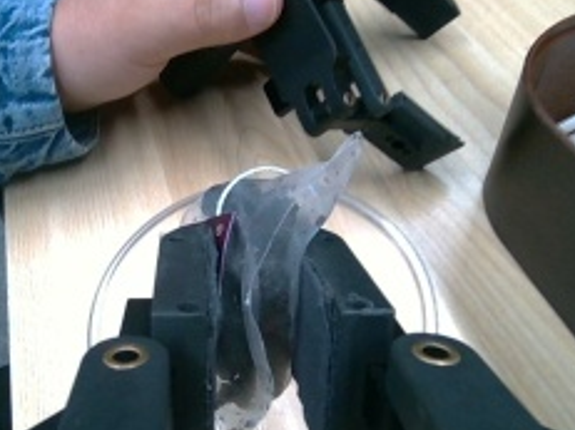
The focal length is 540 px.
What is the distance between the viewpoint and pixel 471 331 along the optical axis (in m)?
0.21

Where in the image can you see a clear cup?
(399,262)

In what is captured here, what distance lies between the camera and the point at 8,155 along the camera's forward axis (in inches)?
9.52

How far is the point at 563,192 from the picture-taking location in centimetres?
18.1

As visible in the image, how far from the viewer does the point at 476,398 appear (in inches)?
2.55

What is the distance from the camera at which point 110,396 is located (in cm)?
5.8

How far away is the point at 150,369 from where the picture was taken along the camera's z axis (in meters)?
0.06

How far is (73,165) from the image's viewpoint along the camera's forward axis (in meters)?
0.27

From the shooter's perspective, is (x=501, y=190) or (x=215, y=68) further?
(x=215, y=68)

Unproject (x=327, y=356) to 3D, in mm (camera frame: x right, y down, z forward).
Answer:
(5, 20, 79)

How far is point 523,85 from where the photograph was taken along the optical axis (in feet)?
0.61

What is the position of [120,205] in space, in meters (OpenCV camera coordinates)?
(-0.081, -0.005, 0.253)

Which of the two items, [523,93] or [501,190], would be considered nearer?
[523,93]

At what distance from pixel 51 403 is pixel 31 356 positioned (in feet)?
0.08

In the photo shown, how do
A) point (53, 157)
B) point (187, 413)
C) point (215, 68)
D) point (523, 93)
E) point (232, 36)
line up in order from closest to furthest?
point (187, 413), point (523, 93), point (232, 36), point (53, 157), point (215, 68)

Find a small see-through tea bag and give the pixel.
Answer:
(272, 267)

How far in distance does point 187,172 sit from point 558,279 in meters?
0.16

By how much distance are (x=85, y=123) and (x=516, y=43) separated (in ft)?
0.73

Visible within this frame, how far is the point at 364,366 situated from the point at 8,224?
0.23 m
